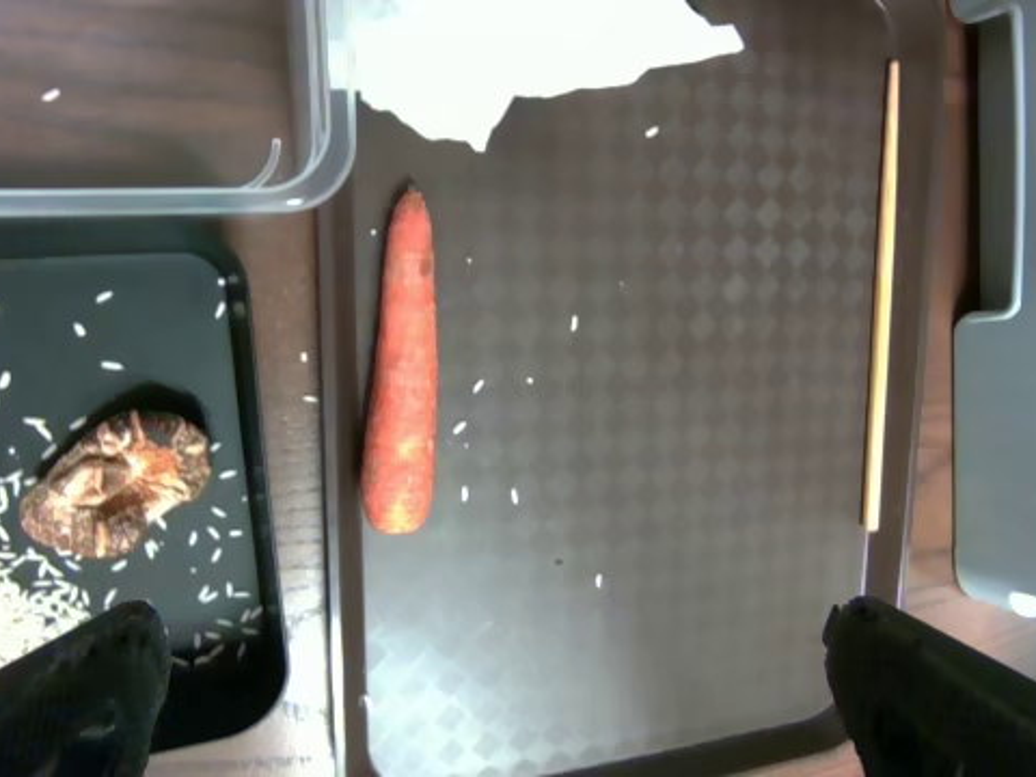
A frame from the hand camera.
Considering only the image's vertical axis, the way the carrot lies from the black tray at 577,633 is up.
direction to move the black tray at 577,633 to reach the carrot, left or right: left
